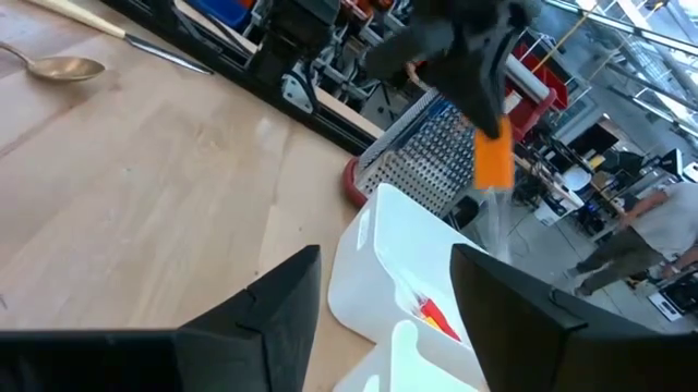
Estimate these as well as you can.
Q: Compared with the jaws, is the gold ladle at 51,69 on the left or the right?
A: left
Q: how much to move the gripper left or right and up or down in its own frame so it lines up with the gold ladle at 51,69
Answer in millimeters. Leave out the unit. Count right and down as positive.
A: -266, -54
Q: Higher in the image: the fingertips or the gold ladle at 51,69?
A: the gold ladle at 51,69
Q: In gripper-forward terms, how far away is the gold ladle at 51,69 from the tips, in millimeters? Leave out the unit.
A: 223
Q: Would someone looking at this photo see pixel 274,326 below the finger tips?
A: yes
